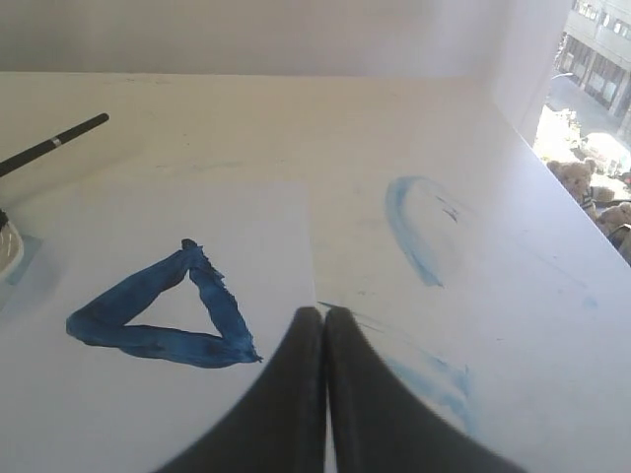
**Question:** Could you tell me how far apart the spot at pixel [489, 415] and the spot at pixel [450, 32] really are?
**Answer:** That's roughly 63.2 cm.

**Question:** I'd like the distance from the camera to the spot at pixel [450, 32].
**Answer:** The camera is 75.8 cm from the spot at pixel [450, 32].

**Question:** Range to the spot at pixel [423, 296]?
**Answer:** Depth: 35.5 cm.

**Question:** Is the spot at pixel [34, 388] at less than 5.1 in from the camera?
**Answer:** nope

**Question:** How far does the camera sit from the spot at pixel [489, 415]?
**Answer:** It's about 28.0 cm away.

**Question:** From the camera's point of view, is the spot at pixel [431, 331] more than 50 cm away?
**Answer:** nope

